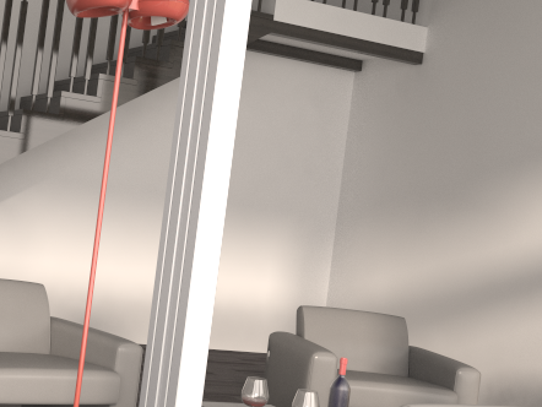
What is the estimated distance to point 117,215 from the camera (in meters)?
9.17

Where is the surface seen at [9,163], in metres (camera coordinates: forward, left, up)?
(8.67, 2.13, 0.32)

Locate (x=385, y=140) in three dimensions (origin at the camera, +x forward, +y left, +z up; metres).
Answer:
(9.81, -1.00, 0.56)

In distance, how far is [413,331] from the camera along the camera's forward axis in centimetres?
917

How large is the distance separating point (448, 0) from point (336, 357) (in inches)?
178

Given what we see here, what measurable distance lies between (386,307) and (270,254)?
1.17m

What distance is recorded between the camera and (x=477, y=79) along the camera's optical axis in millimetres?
8869

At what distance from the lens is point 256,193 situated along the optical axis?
987cm

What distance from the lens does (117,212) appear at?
917cm

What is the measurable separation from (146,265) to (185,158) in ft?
24.0

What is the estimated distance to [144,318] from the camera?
9345 millimetres

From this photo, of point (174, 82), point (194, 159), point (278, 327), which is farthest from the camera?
point (278, 327)

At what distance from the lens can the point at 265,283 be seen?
32.6 ft

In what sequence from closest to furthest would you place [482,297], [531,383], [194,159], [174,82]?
[194,159]
[531,383]
[482,297]
[174,82]

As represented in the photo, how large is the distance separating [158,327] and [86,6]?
4.35 ft

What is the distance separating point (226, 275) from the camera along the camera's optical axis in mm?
9737

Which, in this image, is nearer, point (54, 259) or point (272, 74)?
point (54, 259)

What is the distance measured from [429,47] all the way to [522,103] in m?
1.29

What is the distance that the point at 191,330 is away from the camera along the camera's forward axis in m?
2.03

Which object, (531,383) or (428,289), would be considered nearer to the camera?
(531,383)

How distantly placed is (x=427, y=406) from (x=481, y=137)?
19.6 ft

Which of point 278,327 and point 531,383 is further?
point 278,327

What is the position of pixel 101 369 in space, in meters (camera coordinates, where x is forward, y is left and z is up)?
(4.78, 0.75, -0.74)
